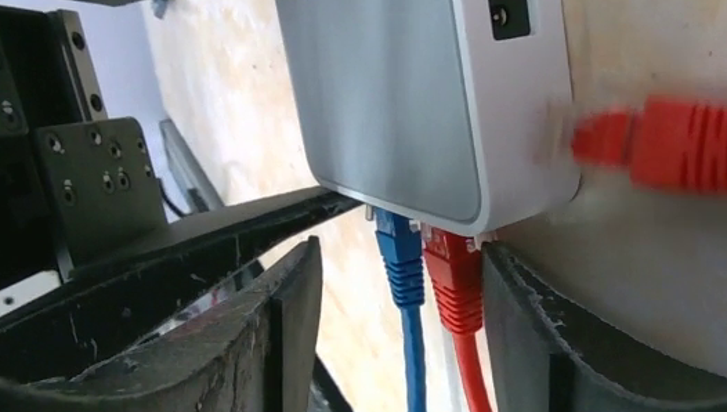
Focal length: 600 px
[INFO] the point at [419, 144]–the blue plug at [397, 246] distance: 5 centimetres.
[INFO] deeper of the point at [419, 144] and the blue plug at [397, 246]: The blue plug at [397, 246].
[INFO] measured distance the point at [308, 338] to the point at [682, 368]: 8 centimetres.
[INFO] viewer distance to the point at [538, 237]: 13 centimetres.
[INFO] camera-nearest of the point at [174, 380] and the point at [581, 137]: The point at [174, 380].
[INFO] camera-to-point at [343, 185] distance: 17 centimetres.
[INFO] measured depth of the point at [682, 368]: 7 centimetres.
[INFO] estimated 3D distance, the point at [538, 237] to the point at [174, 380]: 9 centimetres.
